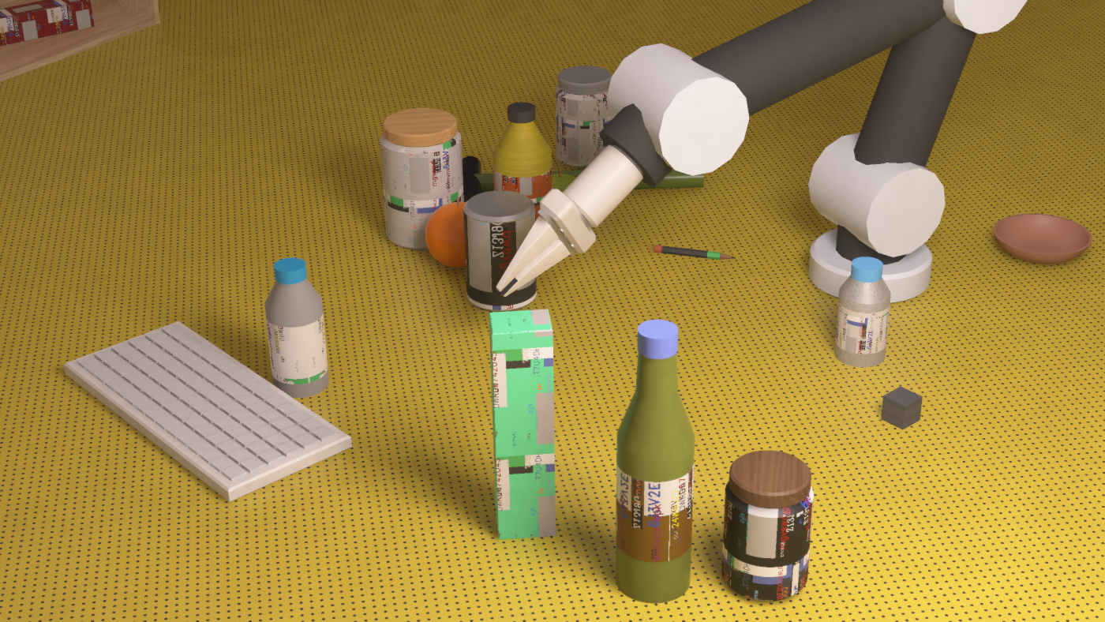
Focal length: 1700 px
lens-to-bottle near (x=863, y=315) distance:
5.4 feet
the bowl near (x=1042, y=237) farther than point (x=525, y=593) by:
1.8 feet
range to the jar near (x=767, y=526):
4.3 feet
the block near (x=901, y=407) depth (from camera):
5.1 feet
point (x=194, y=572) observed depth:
4.6 feet
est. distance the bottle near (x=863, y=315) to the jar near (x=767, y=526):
1.3 feet
